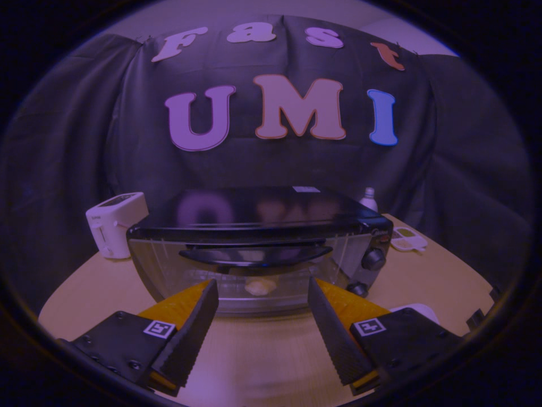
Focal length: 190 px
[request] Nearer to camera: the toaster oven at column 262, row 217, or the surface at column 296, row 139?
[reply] toaster oven at column 262, row 217
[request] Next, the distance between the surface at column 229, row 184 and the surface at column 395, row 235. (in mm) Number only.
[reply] 632
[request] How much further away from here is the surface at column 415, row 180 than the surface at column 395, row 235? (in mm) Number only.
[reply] 212
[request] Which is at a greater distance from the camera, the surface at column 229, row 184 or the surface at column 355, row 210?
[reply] surface at column 229, row 184
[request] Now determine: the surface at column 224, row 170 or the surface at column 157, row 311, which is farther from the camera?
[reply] surface at column 224, row 170
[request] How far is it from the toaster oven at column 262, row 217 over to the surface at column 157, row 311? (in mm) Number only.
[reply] 155
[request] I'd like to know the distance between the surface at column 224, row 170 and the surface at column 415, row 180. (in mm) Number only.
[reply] 895
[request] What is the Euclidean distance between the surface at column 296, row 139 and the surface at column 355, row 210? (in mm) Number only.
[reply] 501
